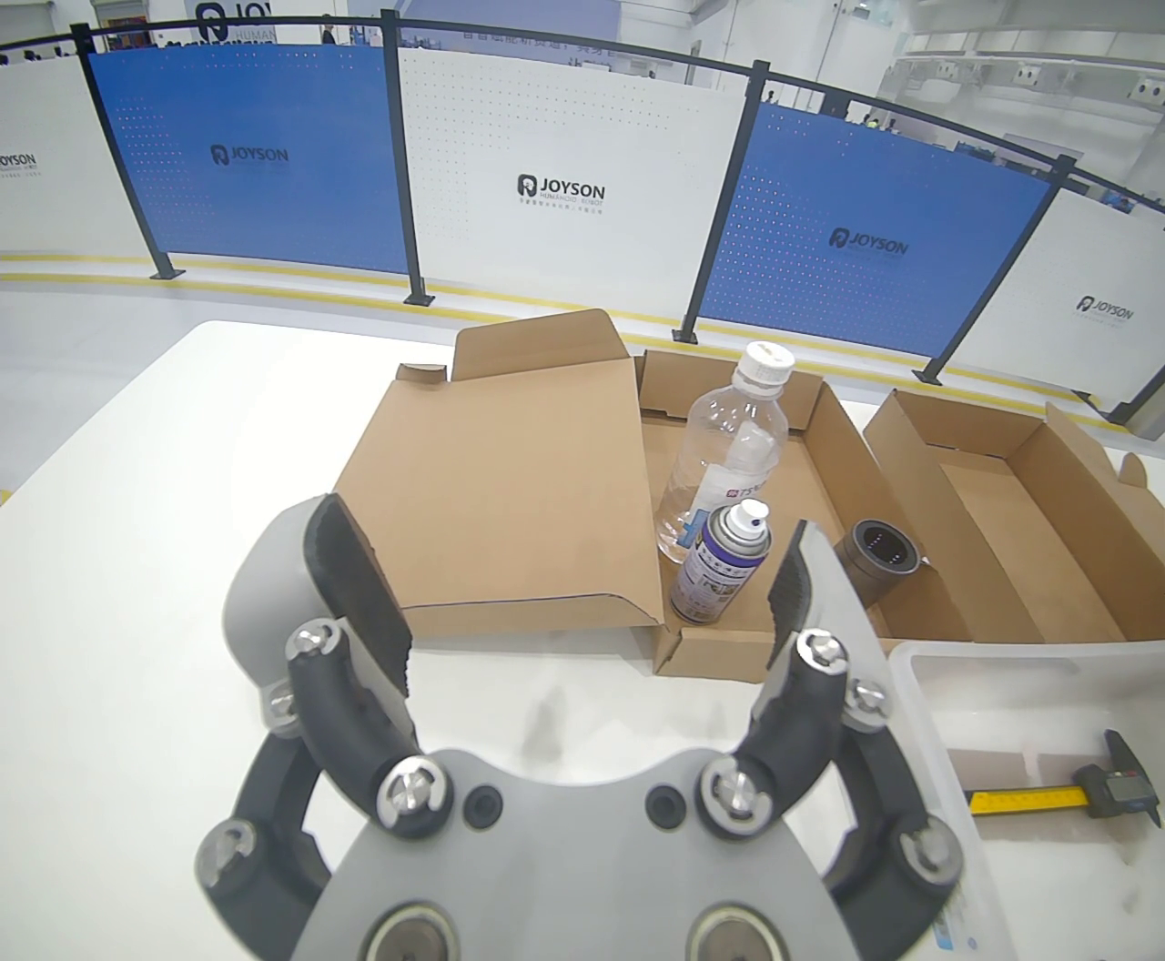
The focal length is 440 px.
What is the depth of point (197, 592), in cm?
30.4
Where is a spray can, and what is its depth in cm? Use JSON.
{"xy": [734, 541], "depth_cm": 26.5}
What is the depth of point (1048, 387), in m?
2.368
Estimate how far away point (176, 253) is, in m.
2.259
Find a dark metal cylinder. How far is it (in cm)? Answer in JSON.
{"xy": [876, 555], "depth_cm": 32.3}
